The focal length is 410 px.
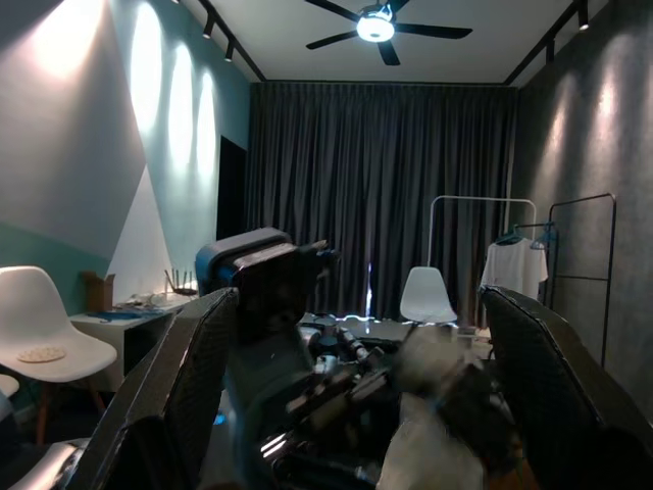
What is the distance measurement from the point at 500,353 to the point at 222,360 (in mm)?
66

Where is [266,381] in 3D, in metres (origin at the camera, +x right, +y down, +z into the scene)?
(-0.028, 0.064, 0.185)

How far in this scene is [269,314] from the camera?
19.2cm

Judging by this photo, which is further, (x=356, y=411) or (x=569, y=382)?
(x=356, y=411)

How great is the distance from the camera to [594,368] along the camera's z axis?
7.3cm

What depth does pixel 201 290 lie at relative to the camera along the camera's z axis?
0.654 feet

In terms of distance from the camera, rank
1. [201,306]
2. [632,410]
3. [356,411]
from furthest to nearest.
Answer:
[356,411] > [201,306] > [632,410]

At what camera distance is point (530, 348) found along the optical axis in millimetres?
84

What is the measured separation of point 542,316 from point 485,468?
0.190 feet

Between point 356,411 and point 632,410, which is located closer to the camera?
point 632,410

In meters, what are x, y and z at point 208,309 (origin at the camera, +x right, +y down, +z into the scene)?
(-0.026, 0.015, 0.089)

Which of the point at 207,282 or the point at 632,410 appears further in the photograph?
the point at 207,282

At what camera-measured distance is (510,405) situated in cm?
9.2

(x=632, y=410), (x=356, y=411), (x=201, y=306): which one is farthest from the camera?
(x=356, y=411)

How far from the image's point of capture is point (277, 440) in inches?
5.99

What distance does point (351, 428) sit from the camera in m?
0.160

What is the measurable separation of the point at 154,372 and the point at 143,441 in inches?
0.45

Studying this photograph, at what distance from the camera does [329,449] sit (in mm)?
150

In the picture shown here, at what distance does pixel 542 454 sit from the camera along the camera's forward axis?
3.11 inches

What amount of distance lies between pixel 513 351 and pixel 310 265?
5.13 inches

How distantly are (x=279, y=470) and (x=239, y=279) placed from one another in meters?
0.076

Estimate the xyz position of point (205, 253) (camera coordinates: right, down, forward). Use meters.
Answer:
(-0.058, 0.007, 0.195)
